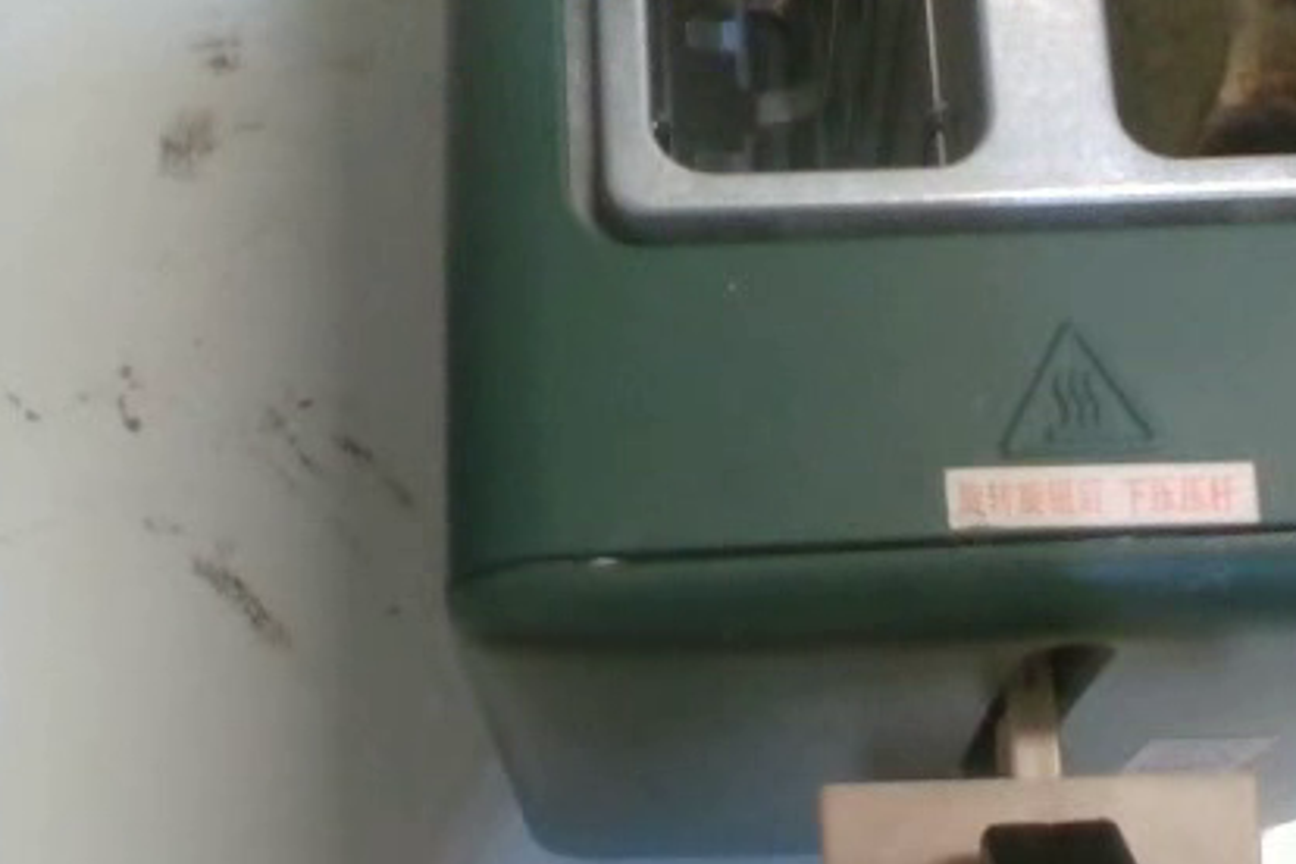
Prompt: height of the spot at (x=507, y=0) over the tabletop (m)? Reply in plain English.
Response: Measured up from the tabletop, the spot at (x=507, y=0) is at 0.154 m.

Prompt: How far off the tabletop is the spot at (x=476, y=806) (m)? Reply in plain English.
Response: Measured up from the tabletop, the spot at (x=476, y=806) is at 0.000 m.

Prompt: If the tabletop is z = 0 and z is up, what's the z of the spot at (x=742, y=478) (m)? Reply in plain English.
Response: Measured up from the tabletop, the spot at (x=742, y=478) is at 0.156 m.

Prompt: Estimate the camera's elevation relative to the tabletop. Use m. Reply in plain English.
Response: The lens's height over the tabletop is 0.328 m.

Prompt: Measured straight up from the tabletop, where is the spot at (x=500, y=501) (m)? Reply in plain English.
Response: Measured up from the tabletop, the spot at (x=500, y=501) is at 0.153 m.

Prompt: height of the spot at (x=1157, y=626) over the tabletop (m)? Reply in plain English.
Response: Relative to the tabletop, the height of the spot at (x=1157, y=626) is 0.148 m.

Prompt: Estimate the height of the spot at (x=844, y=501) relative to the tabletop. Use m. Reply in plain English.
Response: The spot at (x=844, y=501) is 0.156 m above the tabletop.

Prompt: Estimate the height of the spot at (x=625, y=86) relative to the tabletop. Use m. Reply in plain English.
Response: Relative to the tabletop, the height of the spot at (x=625, y=86) is 0.156 m.

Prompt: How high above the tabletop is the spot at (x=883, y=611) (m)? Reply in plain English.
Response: The spot at (x=883, y=611) is 0.151 m above the tabletop.

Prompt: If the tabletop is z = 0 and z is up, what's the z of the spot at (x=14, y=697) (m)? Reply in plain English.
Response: Measured up from the tabletop, the spot at (x=14, y=697) is at 0.000 m.

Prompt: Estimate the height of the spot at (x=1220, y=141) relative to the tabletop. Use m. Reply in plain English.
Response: Measured up from the tabletop, the spot at (x=1220, y=141) is at 0.139 m.

